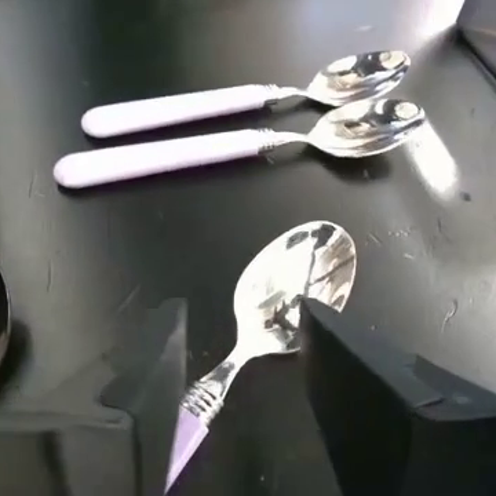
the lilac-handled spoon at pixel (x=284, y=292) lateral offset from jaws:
right 1.5cm
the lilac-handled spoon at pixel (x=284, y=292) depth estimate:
15.1cm
